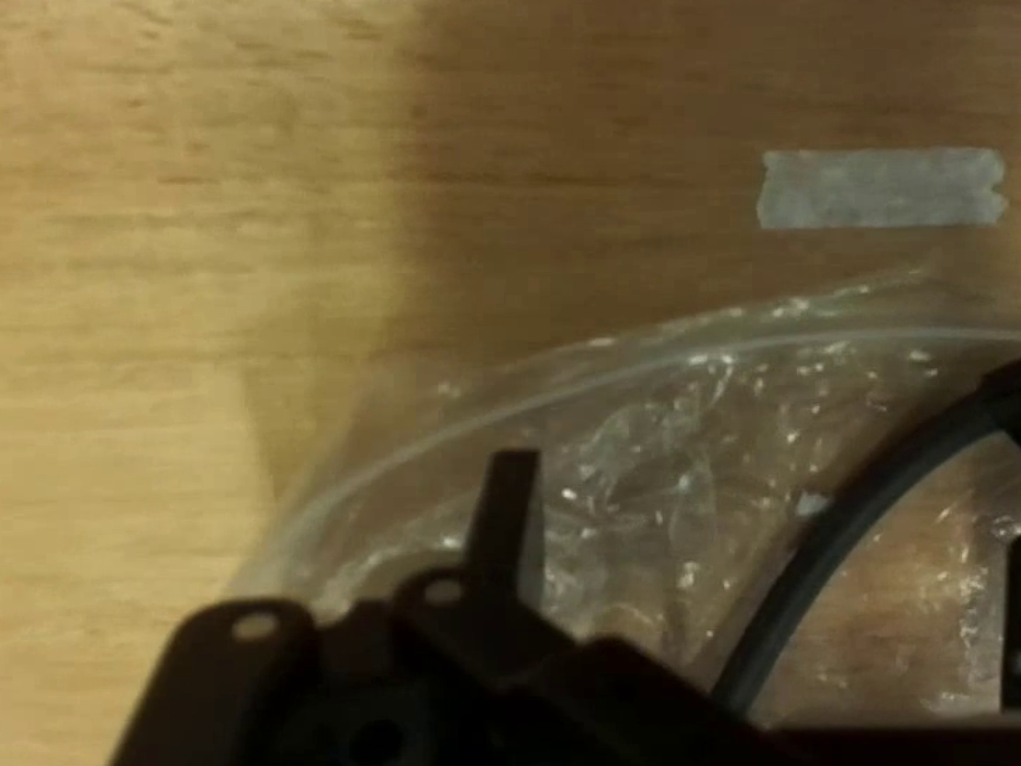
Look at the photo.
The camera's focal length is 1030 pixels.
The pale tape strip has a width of 0.5 in.
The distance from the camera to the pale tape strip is 6.7 in.
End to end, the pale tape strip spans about 1.6 in.
